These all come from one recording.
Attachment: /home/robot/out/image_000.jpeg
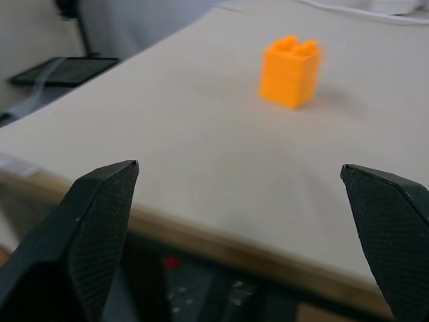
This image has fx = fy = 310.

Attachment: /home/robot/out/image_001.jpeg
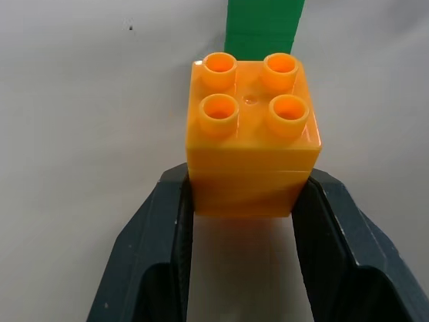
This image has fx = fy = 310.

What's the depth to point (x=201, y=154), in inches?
2.9 inches, roughly.
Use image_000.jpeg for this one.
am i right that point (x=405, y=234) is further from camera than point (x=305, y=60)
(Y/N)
N
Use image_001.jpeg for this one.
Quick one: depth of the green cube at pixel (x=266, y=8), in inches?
About 4.7 inches from the camera.
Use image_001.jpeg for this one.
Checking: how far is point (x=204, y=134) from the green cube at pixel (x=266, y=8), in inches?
~2.9 inches
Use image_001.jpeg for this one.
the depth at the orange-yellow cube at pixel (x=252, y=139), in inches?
About 2.9 inches from the camera.
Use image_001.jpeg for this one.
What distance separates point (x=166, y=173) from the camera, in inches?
Approximately 3.4 inches.
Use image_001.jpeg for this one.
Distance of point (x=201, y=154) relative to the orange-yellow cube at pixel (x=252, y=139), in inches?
Around 0.5 inches, point to point.
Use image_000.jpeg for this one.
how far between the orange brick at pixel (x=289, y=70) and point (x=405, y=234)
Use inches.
That's roughly 6.8 inches.
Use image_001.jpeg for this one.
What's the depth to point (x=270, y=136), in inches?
Close to 2.9 inches.
